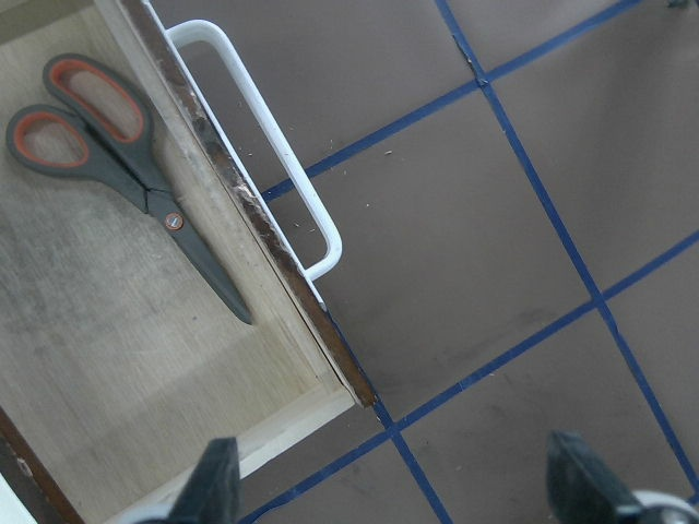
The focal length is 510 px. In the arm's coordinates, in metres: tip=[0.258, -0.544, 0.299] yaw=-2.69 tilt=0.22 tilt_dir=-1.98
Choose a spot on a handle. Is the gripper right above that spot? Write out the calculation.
Handle: pixel (190, 32)
Spot straight below the gripper: (340, 378)
Offset right in the image ≈ -0.079 m
Offset up in the image ≈ 0.197 m
Image right, in the arm's axes = (cos(yaw), sin(yaw)) = (cos(-2.69), sin(-2.69)) = (-0.900, -0.436)
Image up, in the arm's axes = (-sin(yaw), cos(yaw)) = (0.436, -0.900)
Move = offset right × image right + offset up × image up = -0.079 × (-0.900, -0.436) + 0.197 × (0.436, -0.900) = (0.157, -0.143) m
Goal = tip + move = (0.258, -0.544) + (0.157, -0.143) = (0.415, -0.687) m
Distance to move = √(0.157² + (-0.143)²) = 0.212 m
Lined up (within 0.02 m)? 0.212 ≥ 0.02, so no
